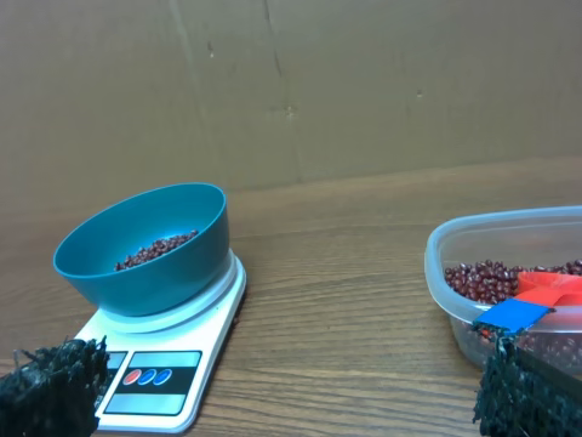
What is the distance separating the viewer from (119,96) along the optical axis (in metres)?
0.65

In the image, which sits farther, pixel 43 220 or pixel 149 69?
pixel 43 220

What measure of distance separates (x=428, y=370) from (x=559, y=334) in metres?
0.09

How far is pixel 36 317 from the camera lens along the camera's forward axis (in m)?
0.47

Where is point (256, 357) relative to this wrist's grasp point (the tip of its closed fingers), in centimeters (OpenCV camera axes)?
(-3.1, 8.5, 24.3)

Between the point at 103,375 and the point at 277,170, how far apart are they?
561mm

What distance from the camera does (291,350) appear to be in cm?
33.8

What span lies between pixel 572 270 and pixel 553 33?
0.34 m

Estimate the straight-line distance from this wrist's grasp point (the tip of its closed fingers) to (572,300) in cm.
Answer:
22.6

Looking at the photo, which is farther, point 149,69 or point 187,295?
point 149,69

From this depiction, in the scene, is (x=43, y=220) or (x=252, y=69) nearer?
(x=252, y=69)

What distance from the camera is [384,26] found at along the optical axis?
0.51 metres

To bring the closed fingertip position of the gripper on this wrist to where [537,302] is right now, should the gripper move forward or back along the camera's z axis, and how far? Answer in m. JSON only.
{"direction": "forward", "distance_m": 0.142}

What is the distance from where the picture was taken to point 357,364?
1.012 feet

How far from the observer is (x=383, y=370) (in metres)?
0.30

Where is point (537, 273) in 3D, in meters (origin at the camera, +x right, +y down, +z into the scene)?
(0.185, 0.041, 0.290)

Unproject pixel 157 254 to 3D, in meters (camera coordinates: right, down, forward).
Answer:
(-0.138, 0.037, 0.409)

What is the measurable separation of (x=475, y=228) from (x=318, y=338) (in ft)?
0.53

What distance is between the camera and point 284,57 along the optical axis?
56.1 centimetres

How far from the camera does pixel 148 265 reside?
31.4cm

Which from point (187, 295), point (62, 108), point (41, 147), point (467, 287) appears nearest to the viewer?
point (467, 287)

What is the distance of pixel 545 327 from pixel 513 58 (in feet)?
1.34

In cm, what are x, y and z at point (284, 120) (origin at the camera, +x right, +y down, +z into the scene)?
(-1.0, -15.0, 60.5)

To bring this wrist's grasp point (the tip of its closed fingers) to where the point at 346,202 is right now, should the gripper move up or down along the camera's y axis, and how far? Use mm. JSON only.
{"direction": "up", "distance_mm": 58}

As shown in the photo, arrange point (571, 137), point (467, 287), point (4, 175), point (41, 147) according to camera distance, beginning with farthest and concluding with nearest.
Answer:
1. point (4, 175)
2. point (41, 147)
3. point (571, 137)
4. point (467, 287)

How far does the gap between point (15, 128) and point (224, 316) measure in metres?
0.62

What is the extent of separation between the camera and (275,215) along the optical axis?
568 millimetres
